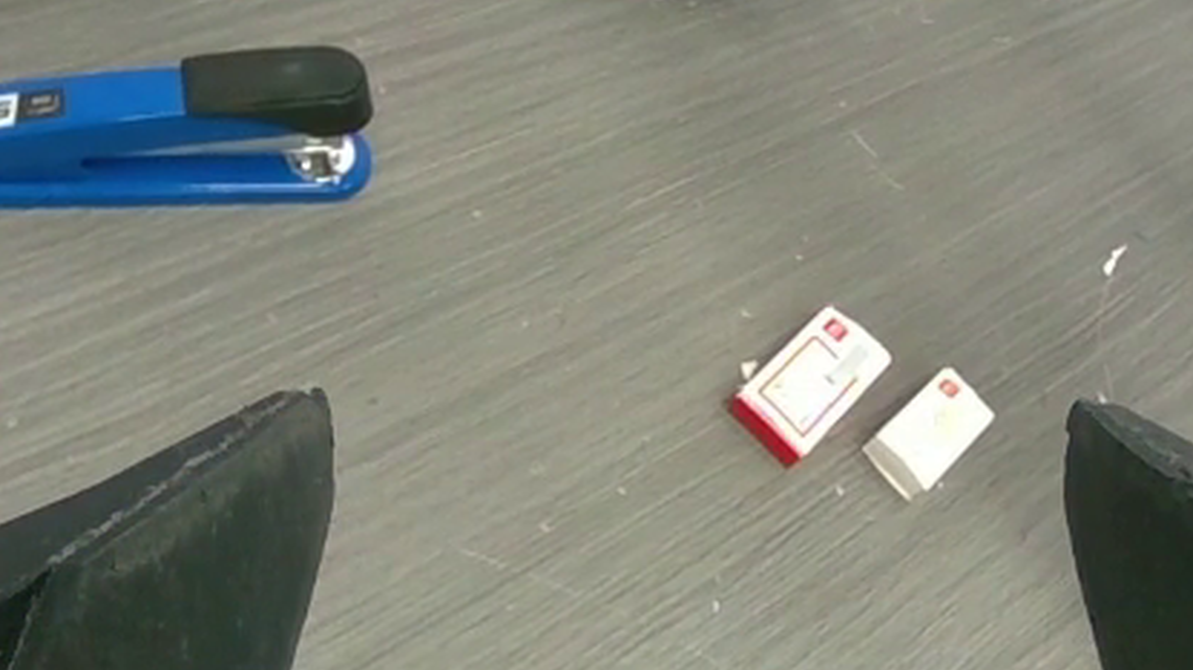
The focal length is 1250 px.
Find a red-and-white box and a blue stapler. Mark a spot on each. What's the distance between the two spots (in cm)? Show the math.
Red-and-white box: pixel (794, 398), depth ≈ 51.1 cm
Blue stapler: pixel (219, 127), depth ≈ 44.4 cm
Difference across the image ≈ 23.5 cm
Depth difference = 51.1 − 44.4 = 6.7 cm
Straight-line distance = √(difference across the image² + depth difference²) = √(23.5² + 6.7²) = 24.4 cm
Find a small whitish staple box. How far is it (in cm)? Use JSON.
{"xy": [924, 441], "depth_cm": 52.2}
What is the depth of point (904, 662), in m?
0.486
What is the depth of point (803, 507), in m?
0.504
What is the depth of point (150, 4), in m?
0.510
